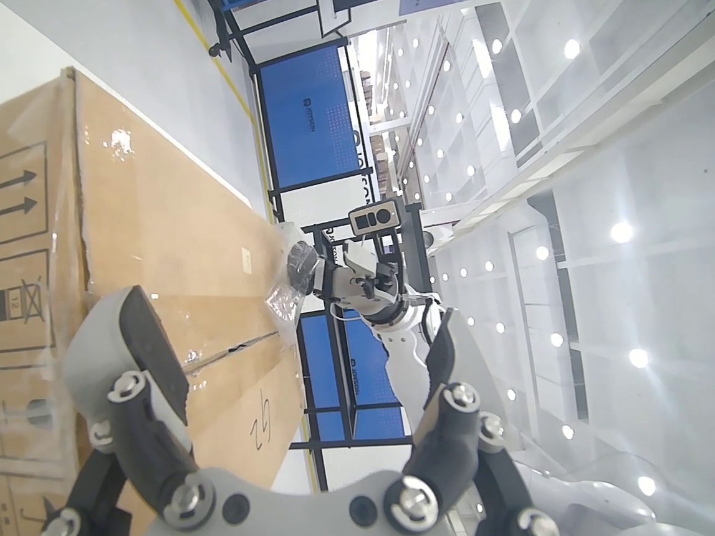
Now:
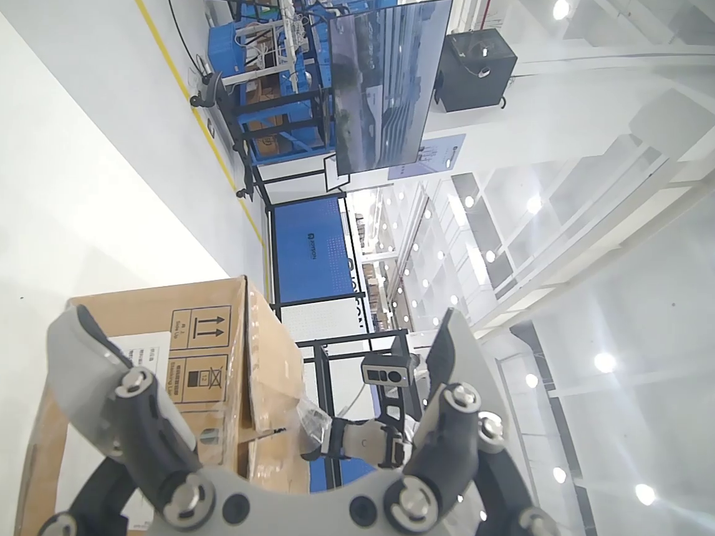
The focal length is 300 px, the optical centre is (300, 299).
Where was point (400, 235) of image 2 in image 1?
[413, 96]
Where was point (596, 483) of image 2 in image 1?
[591, 346]
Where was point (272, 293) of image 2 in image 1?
[269, 179]
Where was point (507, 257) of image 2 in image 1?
[534, 116]
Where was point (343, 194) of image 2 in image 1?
[343, 41]
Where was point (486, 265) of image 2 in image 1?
[510, 127]
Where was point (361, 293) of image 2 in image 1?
[368, 168]
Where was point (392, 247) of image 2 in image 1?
[404, 113]
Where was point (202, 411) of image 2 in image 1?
[23, 366]
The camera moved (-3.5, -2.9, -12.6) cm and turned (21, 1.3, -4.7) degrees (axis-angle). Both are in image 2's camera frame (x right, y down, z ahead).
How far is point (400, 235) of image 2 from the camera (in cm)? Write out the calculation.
In image 1: (413, 96)
Lens distortion: small
With the camera's turn undone = (413, 96) rotated by (-21, -1.3, 4.7) degrees = (399, 238)
Disparity in y = 238 − 235 = 3 px, too small to triangulate
Depth ≈ 553.4 cm
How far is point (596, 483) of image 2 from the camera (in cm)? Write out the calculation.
In image 1: (591, 346)
Lens distortion: too large to triangulate
Depth ≈ 362.5 cm
